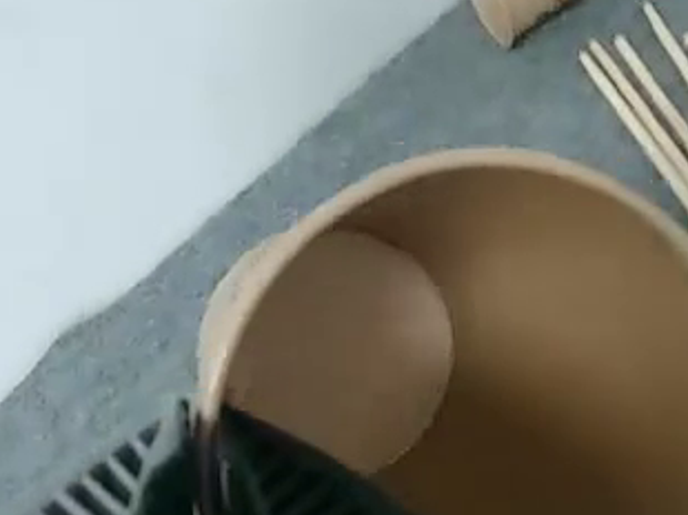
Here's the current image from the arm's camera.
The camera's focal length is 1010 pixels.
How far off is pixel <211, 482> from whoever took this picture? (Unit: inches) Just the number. 4.7
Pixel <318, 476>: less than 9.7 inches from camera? yes
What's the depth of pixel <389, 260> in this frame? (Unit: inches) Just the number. 7.8
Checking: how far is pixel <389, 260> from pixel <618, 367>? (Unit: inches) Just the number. 2.0
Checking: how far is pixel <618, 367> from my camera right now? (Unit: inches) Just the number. 6.4
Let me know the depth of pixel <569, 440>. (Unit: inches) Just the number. 6.8
